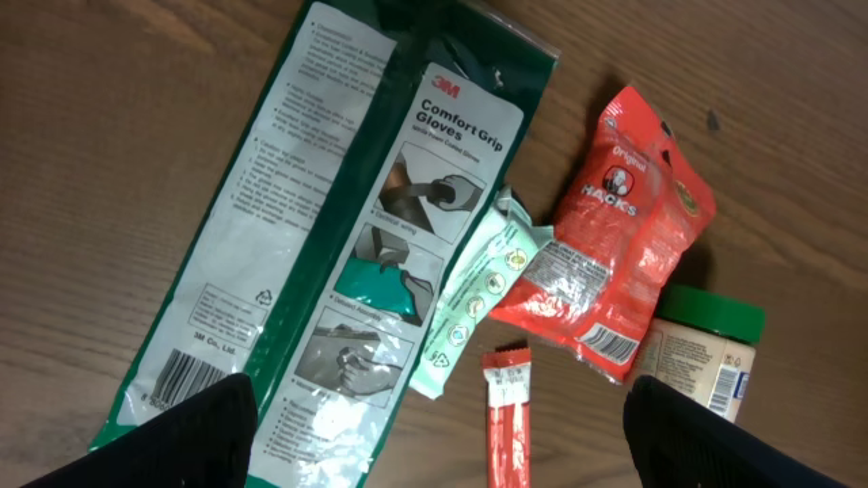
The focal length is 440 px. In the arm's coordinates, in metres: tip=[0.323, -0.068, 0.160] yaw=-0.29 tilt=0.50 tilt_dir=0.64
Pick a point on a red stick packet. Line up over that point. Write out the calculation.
Red stick packet: pixel (506, 415)
Where the gripper would land: (350, 292)
Offset right in the picture ≈ 0.104 m
Offset up in the picture ≈ -0.090 m
Picture right, in the arm's axes = (cos(yaw), sin(yaw)) = (cos(-0.29), sin(-0.29)) = (0.958, -0.286)
Picture up, in the arm's axes = (-sin(yaw), cos(yaw)) = (0.286, 0.958)
Move = offset right × picture right + offset up × picture up = 0.104 × (0.958, -0.286) + (-0.090) × (0.286, 0.958) = (0.074, -0.116) m
New position = tip + move = (0.323, -0.068) + (0.074, -0.116) = (0.397, -0.184) m
Length of the move = √(0.074² + (-0.116)²) = 0.138 m
Lined up before moving (within 0.02 m)? 0.138 ≥ 0.02, so no
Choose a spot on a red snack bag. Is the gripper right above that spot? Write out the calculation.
Red snack bag: pixel (617, 232)
Where the gripper would land: (350, 292)
Offset right in the picture ≈ 0.155 m
Offset up in the picture ≈ 0.032 m
Picture right, in the arm's axes = (cos(yaw), sin(yaw)) = (cos(-0.29), sin(-0.29)) = (0.958, -0.286)
Picture up, in the arm's axes = (-sin(yaw), cos(yaw)) = (0.286, 0.958)
Move = offset right × picture right + offset up × picture up = 0.155 × (0.958, -0.286) + 0.032 × (0.286, 0.958) = (0.158, -0.014) m
New position = tip + move = (0.323, -0.068) + (0.158, -0.014) = (0.481, -0.082) m
Length of the move = √(0.158² + (-0.014)²) = 0.159 m
Lined up (within 0.02 m)? 0.159 ≥ 0.02, so no
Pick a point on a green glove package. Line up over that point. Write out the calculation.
Green glove package: pixel (339, 204)
Where the gripper would land: (350, 292)
Offset right in the picture ≈ -0.004 m
Offset up in the picture ≈ 0.046 m
Picture right, in the arm's axes = (cos(yaw), sin(yaw)) = (cos(-0.29), sin(-0.29)) = (0.958, -0.286)
Picture up, in the arm's axes = (-sin(yaw), cos(yaw)) = (0.286, 0.958)
Move = offset right × picture right + offset up × picture up = -0.004 × (0.958, -0.286) + 0.046 × (0.286, 0.958) = (0.009, 0.045) m
New position = tip + move = (0.323, -0.068) + (0.009, 0.045) = (0.332, -0.023) m
Length of the move = √(0.009² + 0.045²) = 0.046 m
Lined up before moving (within 0.02 m)? 0.046 ≥ 0.02, so no
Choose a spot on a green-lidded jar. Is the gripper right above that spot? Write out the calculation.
Green-lidded jar: pixel (699, 344)
Where the gripper would land: (350, 292)
Offset right in the picture ≈ 0.205 m
Offset up in the picture ≈ -0.036 m
Picture right, in the arm's axes = (cos(yaw), sin(yaw)) = (cos(-0.29), sin(-0.29)) = (0.958, -0.286)
Picture up, in the arm's axes = (-sin(yaw), cos(yaw)) = (0.286, 0.958)
Move = offset right × picture right + offset up × picture up = 0.205 × (0.958, -0.286) + (-0.036) × (0.286, 0.958) = (0.186, -0.093) m
New position = tip + move = (0.323, -0.068) + (0.186, -0.093) = (0.509, -0.161) m
Length of the move = √(0.186² + (-0.093)²) = 0.208 m
Lined up (within 0.02 m)? 0.208 ≥ 0.02, so no
